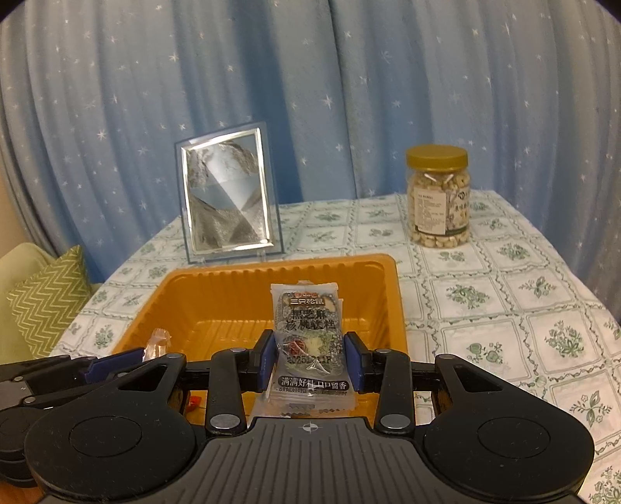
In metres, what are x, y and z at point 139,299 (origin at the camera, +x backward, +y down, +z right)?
(-0.425, 0.054, -0.283)

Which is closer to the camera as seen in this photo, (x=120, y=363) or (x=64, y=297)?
(x=120, y=363)

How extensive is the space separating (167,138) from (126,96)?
20.5 cm

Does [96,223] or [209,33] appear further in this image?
[96,223]

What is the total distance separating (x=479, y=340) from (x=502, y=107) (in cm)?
60.9

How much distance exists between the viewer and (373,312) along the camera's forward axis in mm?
290

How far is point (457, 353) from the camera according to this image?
248mm

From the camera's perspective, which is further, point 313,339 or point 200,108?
point 200,108

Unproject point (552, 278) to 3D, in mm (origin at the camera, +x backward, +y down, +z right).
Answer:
(-282, 14, 318)

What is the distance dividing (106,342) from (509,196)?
37.37 inches

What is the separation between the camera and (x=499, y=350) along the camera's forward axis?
0.234m

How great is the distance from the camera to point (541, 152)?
0.538 metres

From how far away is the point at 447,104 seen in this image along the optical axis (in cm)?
51.2

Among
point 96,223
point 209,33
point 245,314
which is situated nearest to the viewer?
point 245,314

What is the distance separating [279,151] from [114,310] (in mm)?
493

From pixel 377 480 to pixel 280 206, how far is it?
65.7 centimetres

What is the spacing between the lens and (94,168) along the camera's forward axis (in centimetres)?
75.4

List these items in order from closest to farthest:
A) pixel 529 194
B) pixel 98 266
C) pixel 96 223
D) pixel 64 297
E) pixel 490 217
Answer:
pixel 490 217 < pixel 529 194 < pixel 64 297 < pixel 96 223 < pixel 98 266

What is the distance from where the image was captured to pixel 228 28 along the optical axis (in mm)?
488

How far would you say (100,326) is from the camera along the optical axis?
38.0 cm

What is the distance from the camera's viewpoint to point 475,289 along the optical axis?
1.025 ft

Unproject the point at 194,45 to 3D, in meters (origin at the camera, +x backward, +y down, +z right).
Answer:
(-0.517, -0.548, -0.283)

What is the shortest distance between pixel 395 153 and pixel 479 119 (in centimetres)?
22.4
